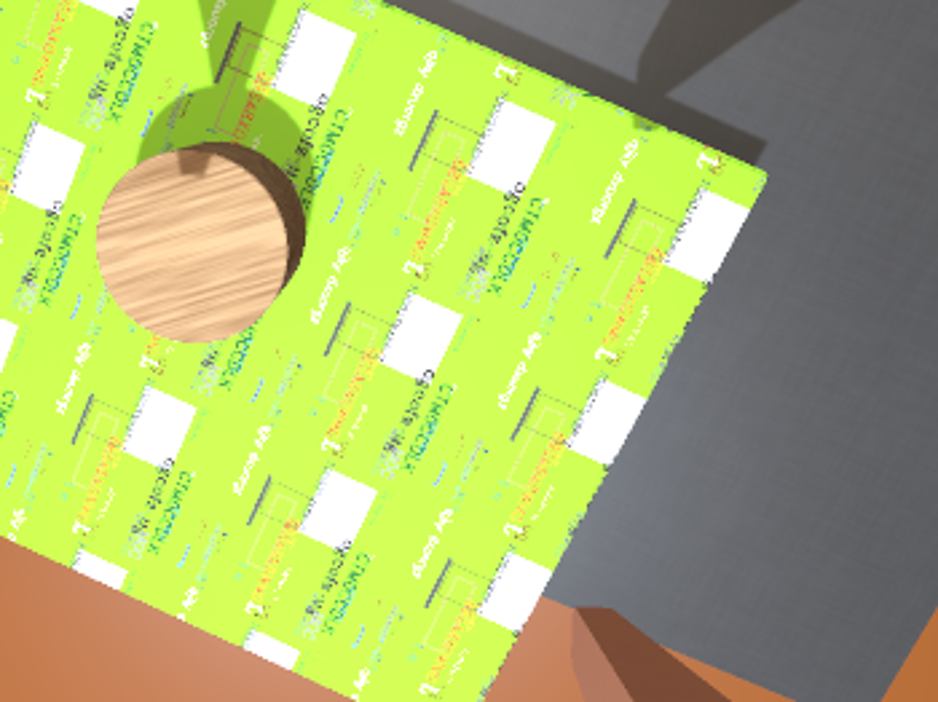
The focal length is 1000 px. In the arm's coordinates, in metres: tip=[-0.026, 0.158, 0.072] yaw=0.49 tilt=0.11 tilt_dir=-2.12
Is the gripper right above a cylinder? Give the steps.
Cylinder: at (199, 239)
Where the gripper would land: (359, 347)
Error right in the image ~ -0.032 m
Error up in the image ~ 0.032 m
Image right, in the arm's axes = (cos(yaw), sin(yaw)) = (cos(0.49), sin(0.49)) = (0.882, 0.471)
Image up, in the arm's axes = (-sin(yaw), cos(yaw)) = (-0.471, 0.882)
Move = error right * image right + error up * image up = -0.032 * (0.882, 0.471) + 0.032 * (-0.471, 0.882) = (-0.043, 0.013) m
Goal = tip + move = (-0.026, 0.158) + (-0.043, 0.013) = (-0.069, 0.171) m
Length of the move = sqrt((-0.043)**2 + 0.013**2) = 0.045 m
Lined up (within 0.02 m)? 0.045 >= 0.02, so no
